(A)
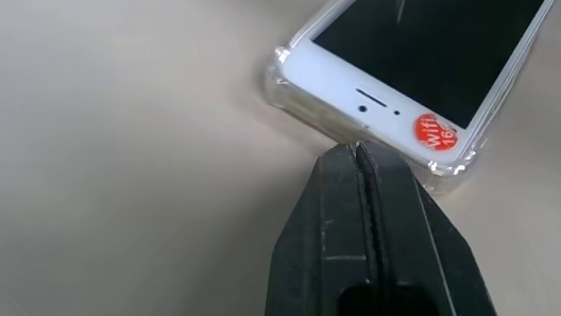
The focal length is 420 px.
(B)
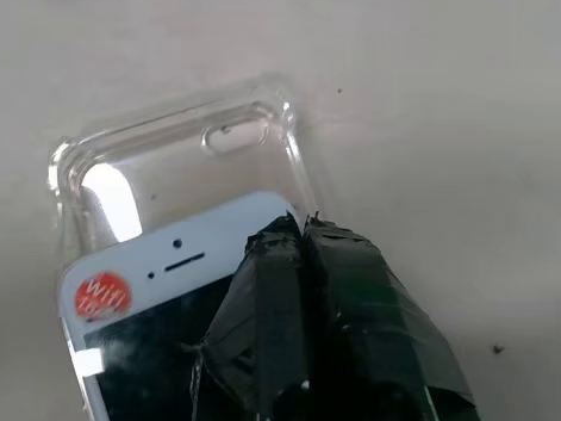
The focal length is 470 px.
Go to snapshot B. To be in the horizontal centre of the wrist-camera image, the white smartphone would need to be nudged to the right.
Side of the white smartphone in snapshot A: right.
